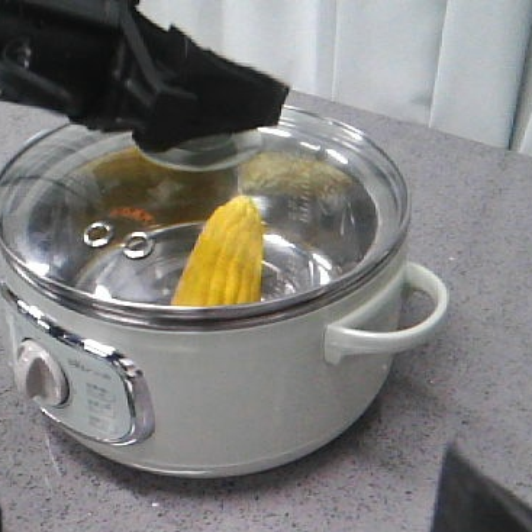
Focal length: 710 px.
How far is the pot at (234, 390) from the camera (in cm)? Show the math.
Real size: about 22.7 cm
Opposite edges: (7, 312), (435, 276)
Size in the image = sqrt((435 - 7)^2 + (312 - 276)^2) = 430 px
Distance = focal length * real size / size in the image = 710 * 22.7 / 430 = 37.5 cm
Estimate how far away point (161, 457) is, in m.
0.39
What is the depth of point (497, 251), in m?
0.59
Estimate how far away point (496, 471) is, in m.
0.43
